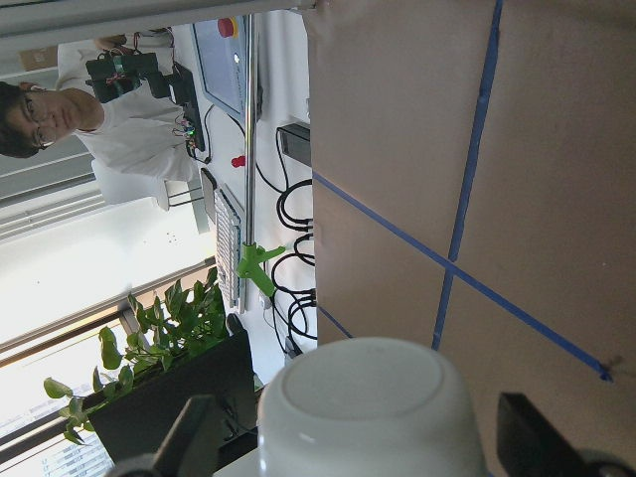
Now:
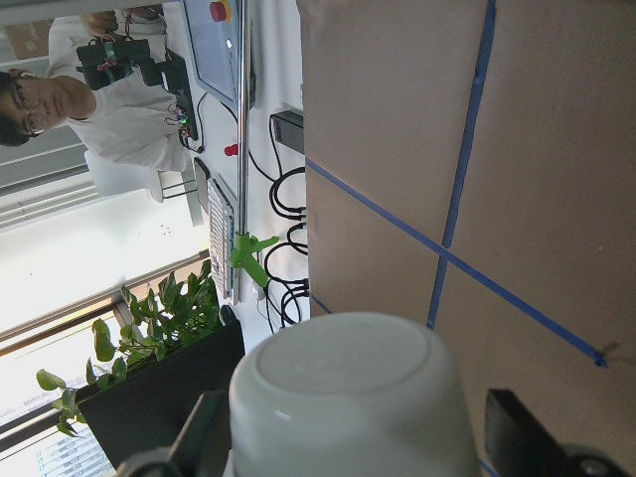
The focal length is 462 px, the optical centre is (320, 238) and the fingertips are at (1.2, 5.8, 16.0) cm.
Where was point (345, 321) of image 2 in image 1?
[361, 346]
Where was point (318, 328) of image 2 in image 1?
[336, 353]
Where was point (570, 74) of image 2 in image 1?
[573, 95]
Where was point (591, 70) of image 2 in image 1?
[593, 92]
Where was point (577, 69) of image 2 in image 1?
[580, 90]
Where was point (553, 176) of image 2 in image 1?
[557, 192]
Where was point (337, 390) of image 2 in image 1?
[358, 415]
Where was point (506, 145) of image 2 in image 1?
[510, 162]
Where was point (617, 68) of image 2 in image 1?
[618, 90]
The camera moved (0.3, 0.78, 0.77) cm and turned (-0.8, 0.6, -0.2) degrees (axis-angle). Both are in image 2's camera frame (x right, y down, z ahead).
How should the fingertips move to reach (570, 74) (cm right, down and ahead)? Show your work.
Match in image 1: (573, 95)
Lens distortion: small
Without the rotation = (573, 95) rotated by (0.8, -0.6, 0.2) degrees = (568, 90)
Shift in y = 90 − 74 = 16 px
Pixels from centre = 90 − 238 = -148 px
Depth = (focal length × move down − pixels from centre × move ahead) / shift = (462 × 0.78 − (-148) × 0.77) / 16 = (360.36 − (-113.96)) / 16 = 474.32 / 16 = 29.6 cm
Right of the camera = (x − centre x) × depth / focal length = (570 − 320) × 29.6 / 462 = 16.0 cm
Down from the camera = (y − centre y) × depth / focal length = (74 − 238) × 29.6 / 462 = -10.5 cm
From the fingertips = (right, down, depth) − fingertips = (16.0, -10.5, 29.6) − (1.2, 5.8, 16.0) = (14.8, -16.3, 13.6) cm
Between the fingers? no
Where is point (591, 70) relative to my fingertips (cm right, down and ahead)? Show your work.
Match in image 1: (593, 92)
Lens distortion: small
Without the rotation = (593, 92) rotated by (0.8, -0.6, 0.2) degrees = (588, 87)
Shift in y = 87 − 70 = 17 px
Pixels from centre = 87 − 238 = -151 px
Depth = (focal length × move down − pixels from centre × move ahead) / shift = (462 × 0.78 − (-151) × 0.77) / 17 = (360.36 − (-116.27)) / 17 = 476.63 / 17 = 28.0 cm
Right of the camera = (x − centre x) × depth / focal length = (591 − 320) × 28.0 / 462 = 16.4 cm
Down from the camera = (y − centre y) × depth / focal length = (70 − 238) × 28.0 / 462 = -10.2 cm
From the fingertips = (right, down, depth) − fingertips = (16.4, -10.2, 28.0) − (1.2, 5.8, 16.0) = (15.2, -16.0, 12.0) cm
Between the fingers? no
